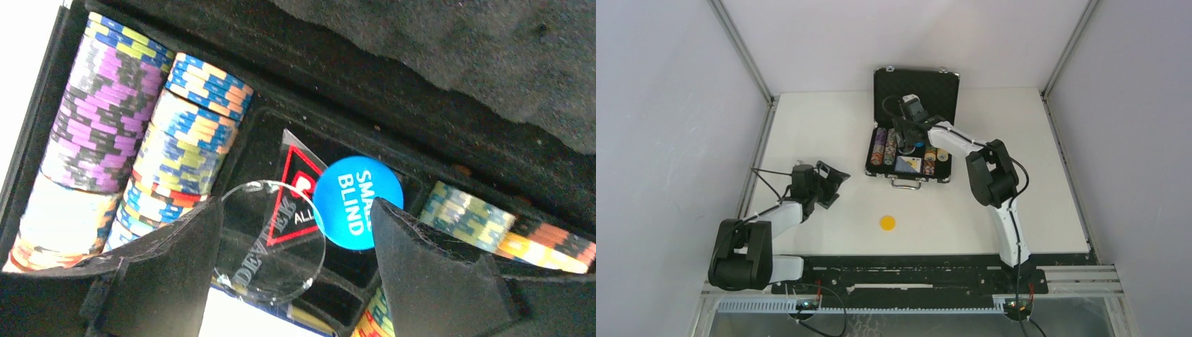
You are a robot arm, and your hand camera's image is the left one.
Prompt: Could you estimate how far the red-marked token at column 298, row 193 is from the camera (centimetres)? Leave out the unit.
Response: 15.7

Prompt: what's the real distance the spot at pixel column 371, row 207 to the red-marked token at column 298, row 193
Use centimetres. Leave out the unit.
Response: 3.7

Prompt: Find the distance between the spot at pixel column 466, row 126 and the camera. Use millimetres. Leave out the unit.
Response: 138

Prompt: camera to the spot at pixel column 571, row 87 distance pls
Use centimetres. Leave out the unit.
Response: 11.3

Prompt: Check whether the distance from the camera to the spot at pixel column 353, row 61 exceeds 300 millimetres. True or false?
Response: false

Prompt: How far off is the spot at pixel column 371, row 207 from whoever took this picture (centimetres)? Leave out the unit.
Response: 14.9

